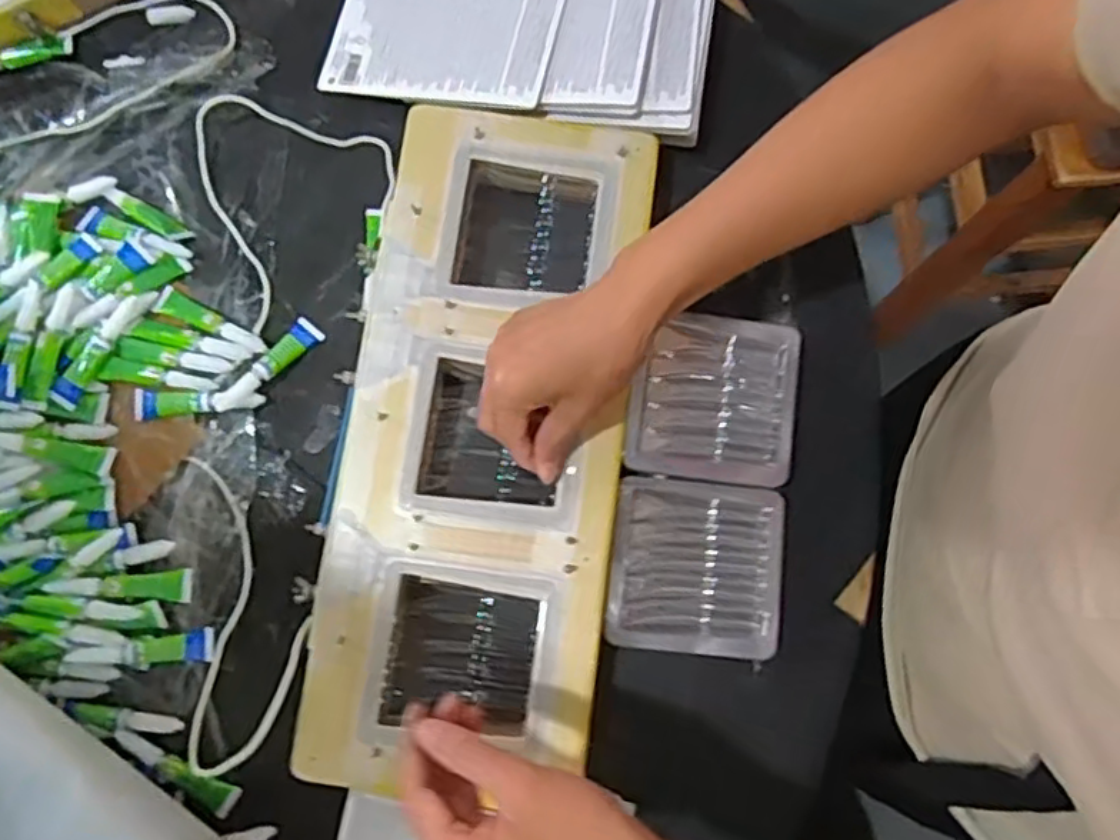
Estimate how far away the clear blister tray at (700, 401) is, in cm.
51.6
